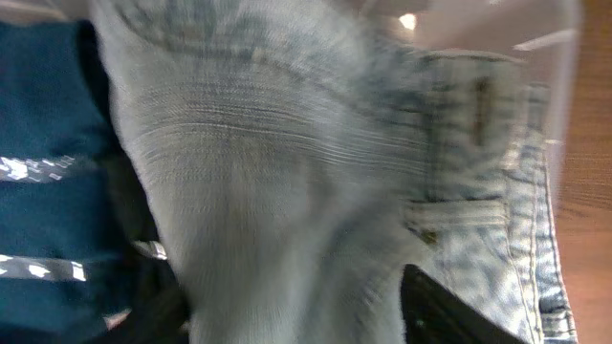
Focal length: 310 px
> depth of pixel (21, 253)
Maybe 0.164 metres.
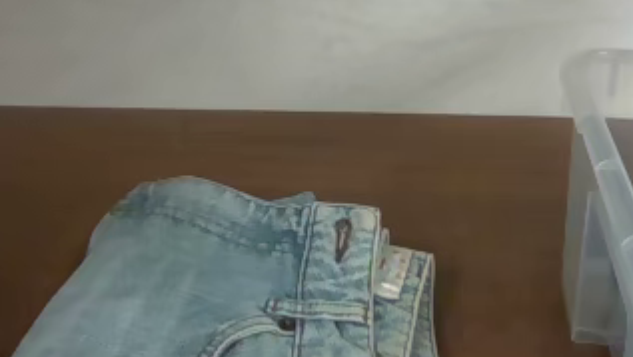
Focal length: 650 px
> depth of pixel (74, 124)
Maybe 0.640 metres.
